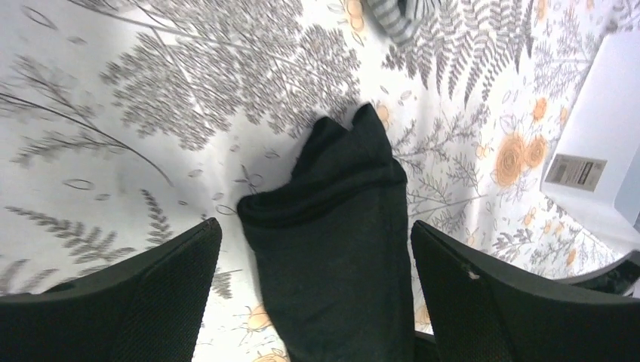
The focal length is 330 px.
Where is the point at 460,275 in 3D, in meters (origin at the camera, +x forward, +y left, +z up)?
(0.098, -0.042, -0.028)

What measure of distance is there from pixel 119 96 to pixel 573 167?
0.355 m

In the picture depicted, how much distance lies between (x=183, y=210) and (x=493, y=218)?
0.838 ft

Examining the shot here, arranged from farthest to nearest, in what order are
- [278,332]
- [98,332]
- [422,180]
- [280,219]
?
[422,180], [278,332], [280,219], [98,332]

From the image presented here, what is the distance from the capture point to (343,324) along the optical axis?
0.192 meters

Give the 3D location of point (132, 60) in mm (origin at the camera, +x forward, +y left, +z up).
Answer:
(126, 74, 49)

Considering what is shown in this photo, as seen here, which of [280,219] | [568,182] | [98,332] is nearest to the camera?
[98,332]

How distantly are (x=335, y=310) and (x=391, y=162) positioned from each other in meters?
0.091

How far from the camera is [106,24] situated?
0.391ft

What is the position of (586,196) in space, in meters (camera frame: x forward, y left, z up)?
(0.283, -0.234, -0.010)

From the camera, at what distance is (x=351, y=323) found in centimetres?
19.5

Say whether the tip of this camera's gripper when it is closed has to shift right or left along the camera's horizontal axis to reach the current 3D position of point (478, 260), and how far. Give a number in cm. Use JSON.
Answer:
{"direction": "right", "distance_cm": 4.9}

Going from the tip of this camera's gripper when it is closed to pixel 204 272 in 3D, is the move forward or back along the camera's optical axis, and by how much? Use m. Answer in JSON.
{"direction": "back", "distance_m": 0.021}

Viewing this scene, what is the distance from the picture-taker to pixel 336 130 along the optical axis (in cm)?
17.2

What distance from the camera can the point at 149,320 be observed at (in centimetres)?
8.7

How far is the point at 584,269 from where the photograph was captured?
0.426 m

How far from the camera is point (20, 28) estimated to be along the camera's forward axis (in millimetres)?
108

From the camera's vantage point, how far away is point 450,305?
4.17 inches

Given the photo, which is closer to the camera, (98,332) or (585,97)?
(98,332)

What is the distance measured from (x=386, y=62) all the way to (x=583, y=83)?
0.253 m

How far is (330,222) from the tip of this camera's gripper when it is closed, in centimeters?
2.4

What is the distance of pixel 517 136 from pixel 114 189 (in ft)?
0.963

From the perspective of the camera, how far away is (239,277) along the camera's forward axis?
17.1 centimetres

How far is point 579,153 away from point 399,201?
8.71 inches

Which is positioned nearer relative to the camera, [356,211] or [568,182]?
[356,211]

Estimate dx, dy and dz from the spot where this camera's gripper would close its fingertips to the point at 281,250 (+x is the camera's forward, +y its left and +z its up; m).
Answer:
(0.016, 0.018, -0.015)

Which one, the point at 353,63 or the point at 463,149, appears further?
the point at 463,149
